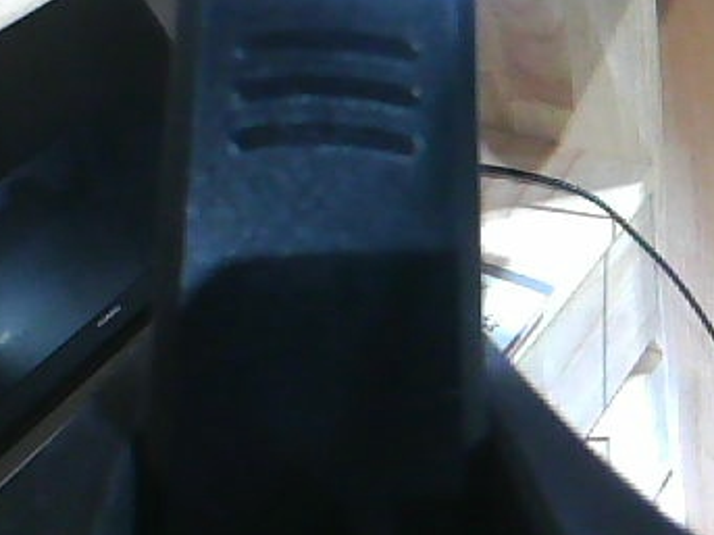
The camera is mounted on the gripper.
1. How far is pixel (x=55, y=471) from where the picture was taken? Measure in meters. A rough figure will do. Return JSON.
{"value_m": 0.09}
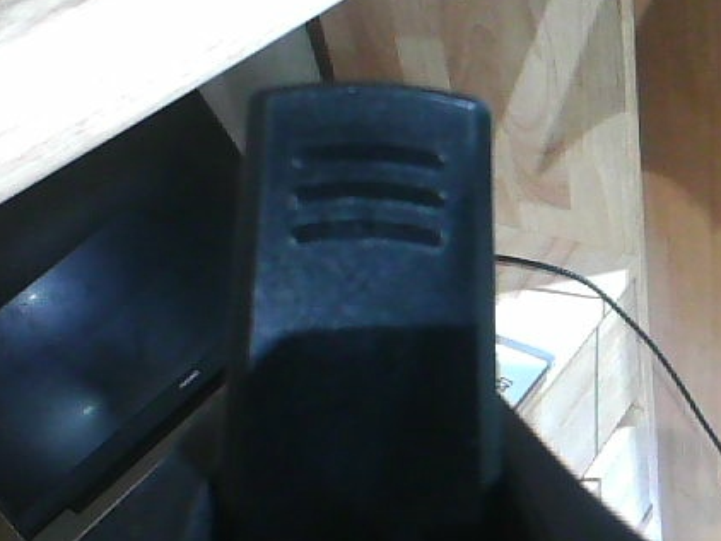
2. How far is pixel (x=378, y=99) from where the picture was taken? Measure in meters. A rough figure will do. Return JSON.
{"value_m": 0.10}
